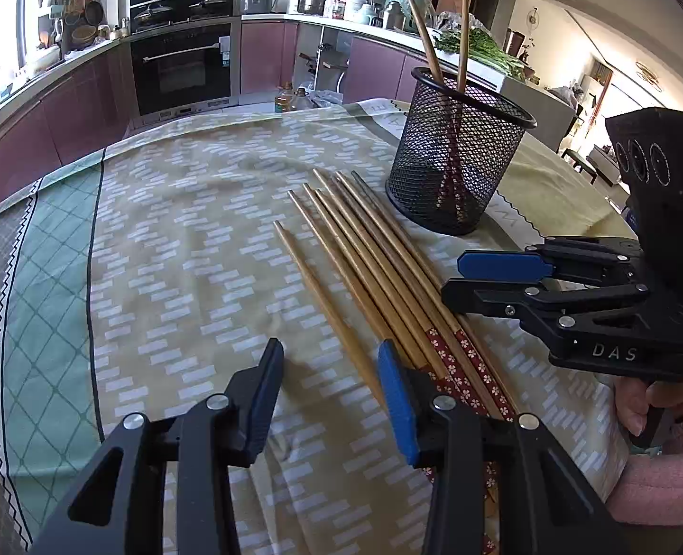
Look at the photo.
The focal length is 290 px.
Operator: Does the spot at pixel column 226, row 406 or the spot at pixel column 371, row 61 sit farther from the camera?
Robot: The spot at pixel column 371, row 61
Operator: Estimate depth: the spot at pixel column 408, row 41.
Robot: 74.6 cm
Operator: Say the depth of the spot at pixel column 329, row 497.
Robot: 9.2 cm
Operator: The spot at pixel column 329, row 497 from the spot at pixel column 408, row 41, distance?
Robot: 113.8 cm
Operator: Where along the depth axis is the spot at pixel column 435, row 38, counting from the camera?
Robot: 70.8 cm
